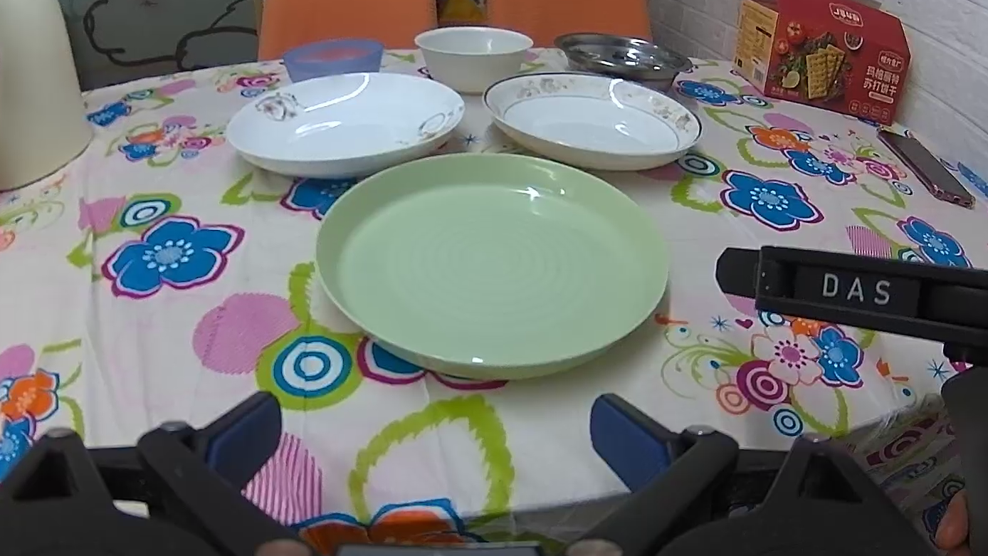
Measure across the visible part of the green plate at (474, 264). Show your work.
Physical size ≈ 17.3 cm
Edges: (317, 266), (668, 266)
Apparent size = 668 − 317 = 351 px
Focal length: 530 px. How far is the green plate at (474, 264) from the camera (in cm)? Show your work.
Depth = focal length × physical size / apparent size = 530 × 17.3 / 351 = 26.1 cm
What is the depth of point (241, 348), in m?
0.229
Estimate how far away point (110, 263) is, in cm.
27.9
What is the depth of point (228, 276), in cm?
27.0
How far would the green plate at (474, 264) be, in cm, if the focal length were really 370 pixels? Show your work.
Depth = focal length × physical size / apparent size = 370 × 17.3 / 351 = 18.2 cm
